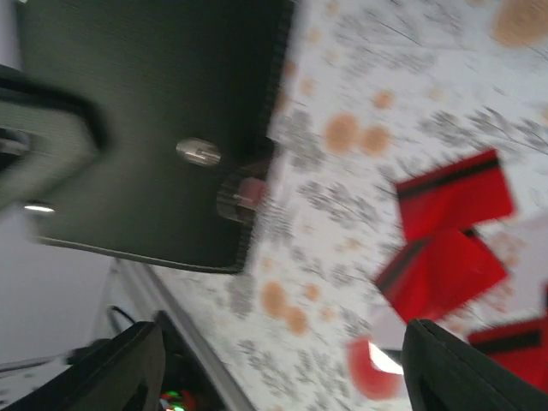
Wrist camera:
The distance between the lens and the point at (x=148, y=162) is 126 mm.
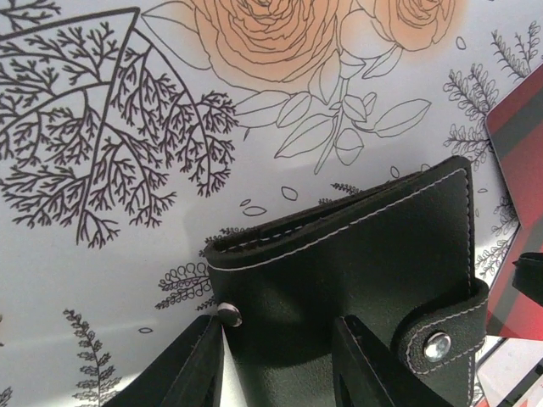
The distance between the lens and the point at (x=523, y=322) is 160 mm.
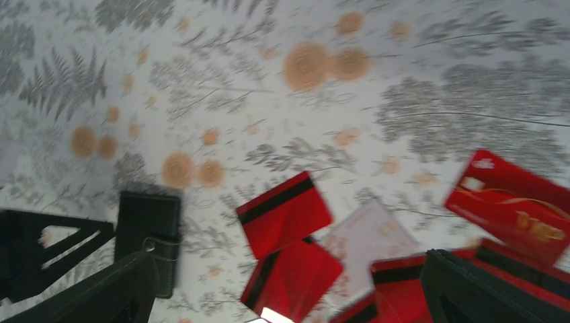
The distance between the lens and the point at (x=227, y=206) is 291 mm.
